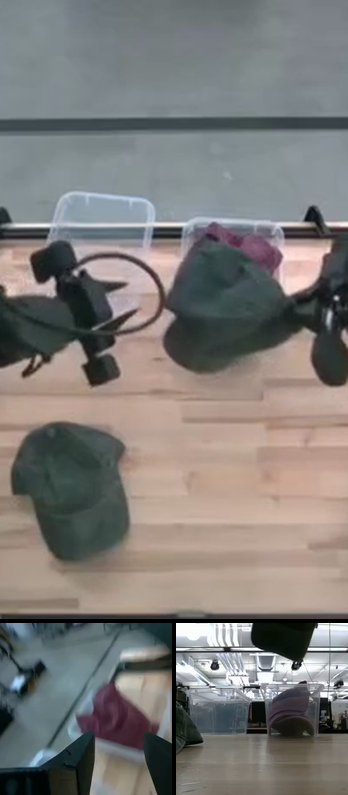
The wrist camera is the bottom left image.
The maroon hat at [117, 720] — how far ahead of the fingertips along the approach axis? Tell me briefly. Roughly 27.2cm ahead of the tips.
